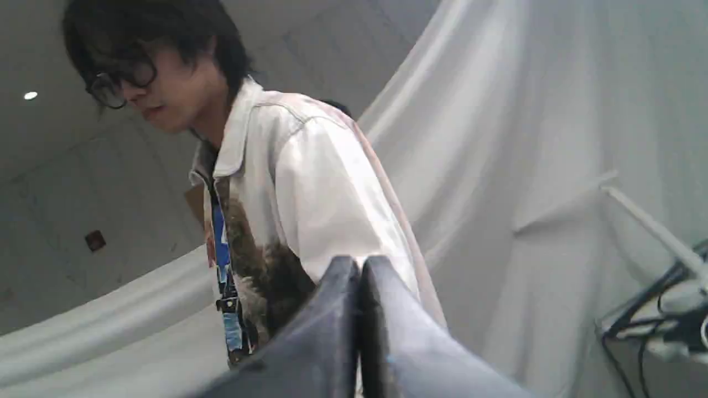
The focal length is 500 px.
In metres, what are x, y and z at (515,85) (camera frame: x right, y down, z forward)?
(0.379, -0.203, 1.222)

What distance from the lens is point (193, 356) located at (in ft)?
3.395

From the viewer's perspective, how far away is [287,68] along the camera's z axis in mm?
2512

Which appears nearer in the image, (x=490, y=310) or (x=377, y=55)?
(x=490, y=310)

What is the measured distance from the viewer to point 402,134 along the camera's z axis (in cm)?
115.8

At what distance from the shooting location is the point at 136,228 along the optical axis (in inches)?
97.18

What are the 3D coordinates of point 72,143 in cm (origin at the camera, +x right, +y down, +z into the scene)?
(-141.7, -12.9, 250.8)

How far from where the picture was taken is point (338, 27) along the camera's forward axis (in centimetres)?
255.3

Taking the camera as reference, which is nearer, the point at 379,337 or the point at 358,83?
the point at 379,337

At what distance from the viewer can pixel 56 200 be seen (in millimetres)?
2480

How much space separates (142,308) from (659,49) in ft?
4.543

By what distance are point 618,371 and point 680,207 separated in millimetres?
442

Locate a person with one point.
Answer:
(287, 182)

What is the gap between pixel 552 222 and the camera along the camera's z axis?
126.5 cm

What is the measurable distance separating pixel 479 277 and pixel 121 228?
6.263ft

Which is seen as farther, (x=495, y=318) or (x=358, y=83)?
(x=358, y=83)

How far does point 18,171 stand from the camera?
2.507 m

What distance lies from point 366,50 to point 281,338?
254.6cm
